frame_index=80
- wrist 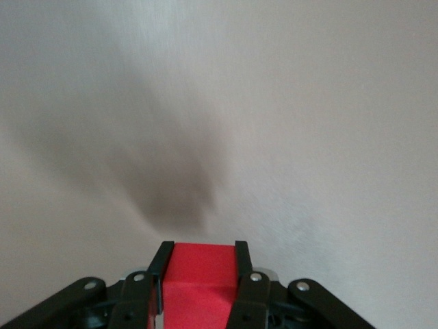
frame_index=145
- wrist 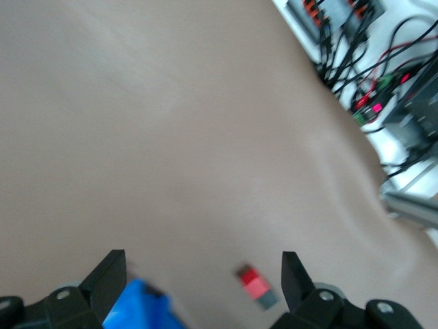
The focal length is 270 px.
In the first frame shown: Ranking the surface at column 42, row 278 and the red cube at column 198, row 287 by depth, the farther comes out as the surface at column 42, row 278.
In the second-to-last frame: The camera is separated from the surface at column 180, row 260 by 134 millimetres.
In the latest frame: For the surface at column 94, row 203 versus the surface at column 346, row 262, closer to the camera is the surface at column 94, row 203.
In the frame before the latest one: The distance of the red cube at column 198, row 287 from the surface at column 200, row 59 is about 140 millimetres.
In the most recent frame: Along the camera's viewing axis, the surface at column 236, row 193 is 475 millimetres out.
